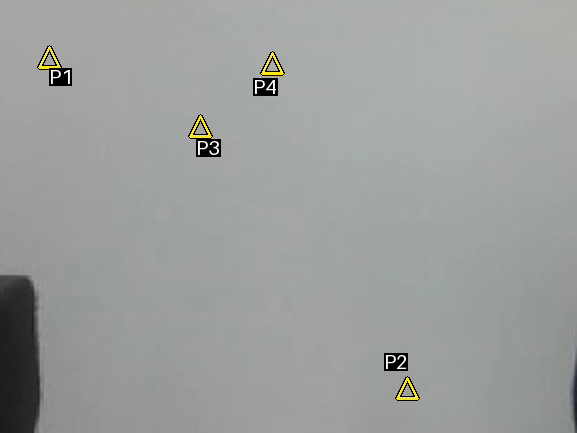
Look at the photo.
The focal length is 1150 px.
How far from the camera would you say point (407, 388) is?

29.9 centimeters

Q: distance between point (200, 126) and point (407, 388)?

9.6 centimeters

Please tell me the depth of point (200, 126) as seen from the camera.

33.3 centimeters

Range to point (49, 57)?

34.3 centimeters

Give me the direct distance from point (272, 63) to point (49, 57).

6.6 centimeters

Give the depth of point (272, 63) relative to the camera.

34.5 centimeters

